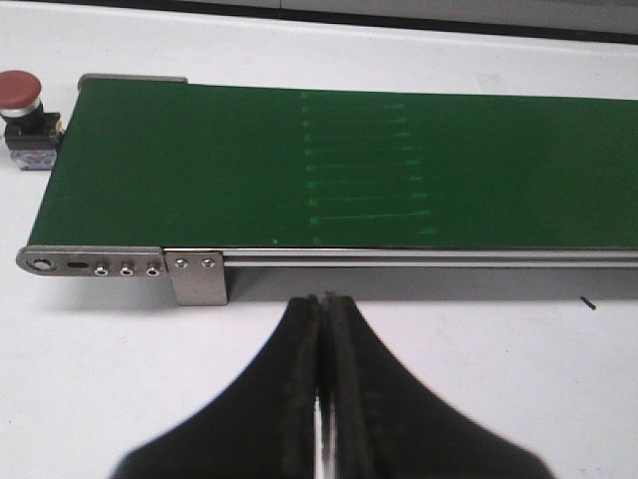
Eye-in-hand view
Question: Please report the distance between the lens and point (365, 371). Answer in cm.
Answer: Roughly 8.3 cm.

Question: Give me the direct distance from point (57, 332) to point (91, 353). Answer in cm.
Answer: ~2.8 cm

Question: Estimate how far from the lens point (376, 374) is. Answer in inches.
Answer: Depth: 3.2 in.

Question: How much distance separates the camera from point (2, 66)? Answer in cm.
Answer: Maybe 46.8 cm.

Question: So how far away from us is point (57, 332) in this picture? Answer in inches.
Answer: The depth is 12.7 in.

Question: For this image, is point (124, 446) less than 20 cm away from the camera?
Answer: no

